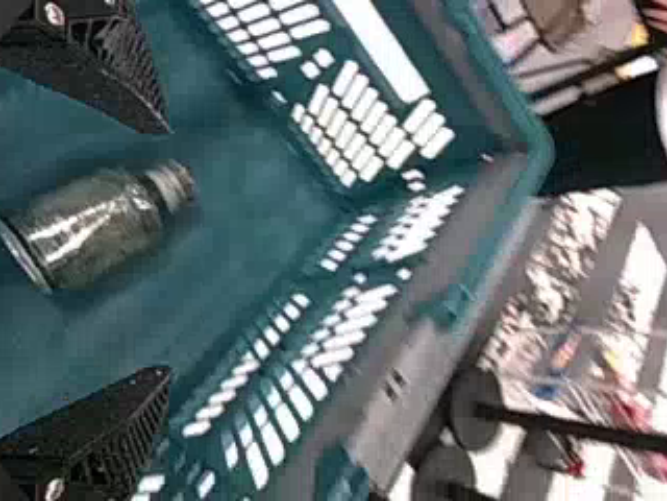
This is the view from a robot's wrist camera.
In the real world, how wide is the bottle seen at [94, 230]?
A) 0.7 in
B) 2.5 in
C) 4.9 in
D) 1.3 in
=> B) 2.5 in
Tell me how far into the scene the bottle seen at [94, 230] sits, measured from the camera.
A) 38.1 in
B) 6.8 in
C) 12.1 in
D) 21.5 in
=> C) 12.1 in
